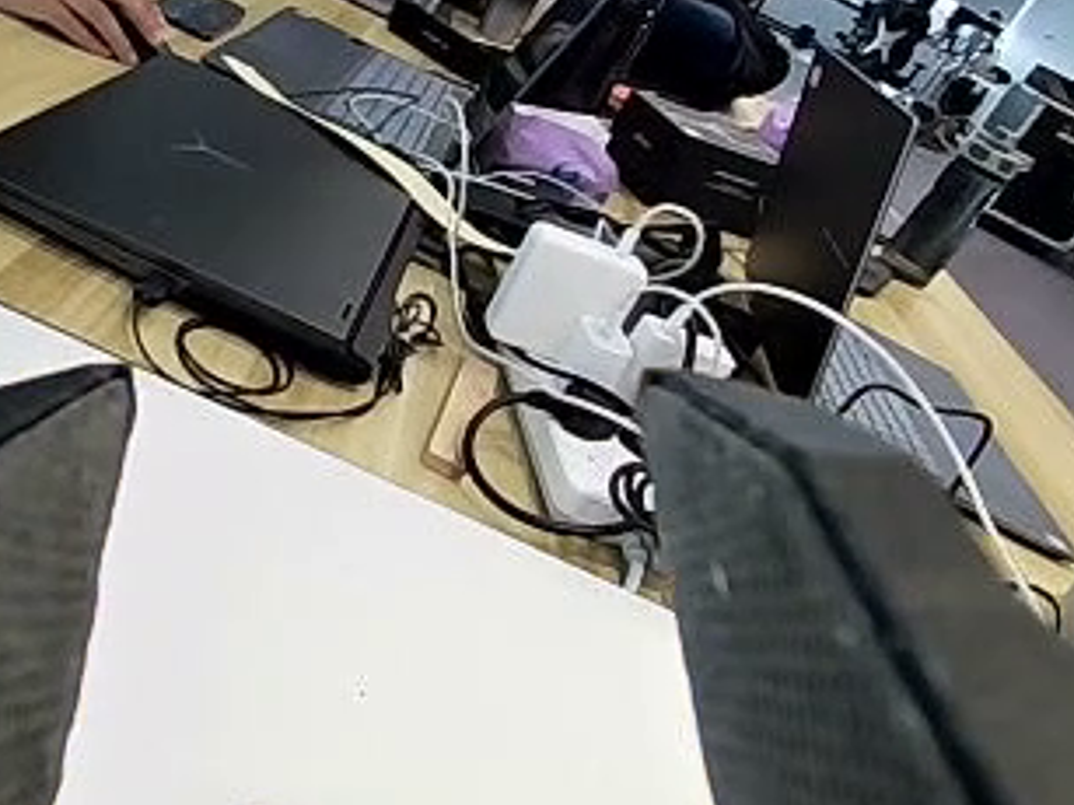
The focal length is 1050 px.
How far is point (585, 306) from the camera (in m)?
0.643
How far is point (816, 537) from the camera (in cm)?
6.8
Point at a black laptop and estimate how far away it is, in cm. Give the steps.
Pixel: (180, 180)
Edges: (49, 108), (397, 295)
Apparent span = √((397 - 49)² + (295 - 108)²) = 395 px
True span ≈ 25.0 cm
Distance = focal length × true span / apparent span = 1050 × 25.0 / 395 = 66.5 cm
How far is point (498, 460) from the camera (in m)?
0.601
